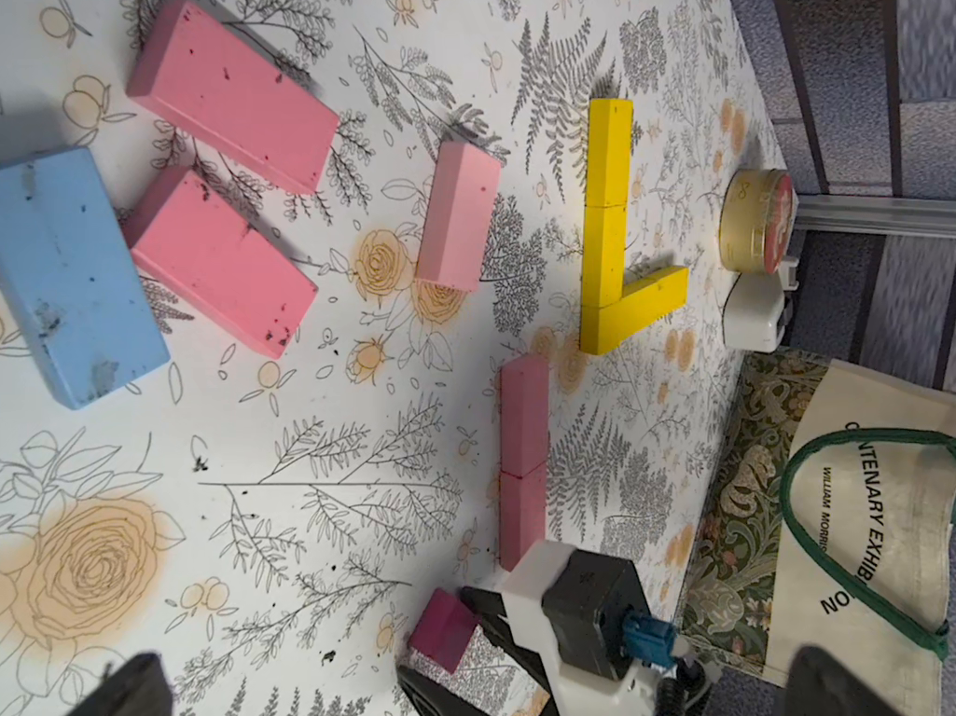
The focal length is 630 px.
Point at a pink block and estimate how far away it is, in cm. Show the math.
Location: (201, 78)
Edges: (211, 144), (263, 57)
Size in the image = √((263 - 211)² + (144 - 57)²) = 101 px
True size ≈ 3.0 cm
Distance = focal length · true size / size in the image = 630 · 3.0 / 101 = 18.7 cm
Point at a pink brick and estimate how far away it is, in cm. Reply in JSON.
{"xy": [463, 191], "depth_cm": 27.8}
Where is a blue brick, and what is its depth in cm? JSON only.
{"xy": [40, 211], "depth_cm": 15.5}
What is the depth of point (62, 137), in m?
0.17
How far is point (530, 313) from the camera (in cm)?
36.5
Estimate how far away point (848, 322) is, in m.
0.84
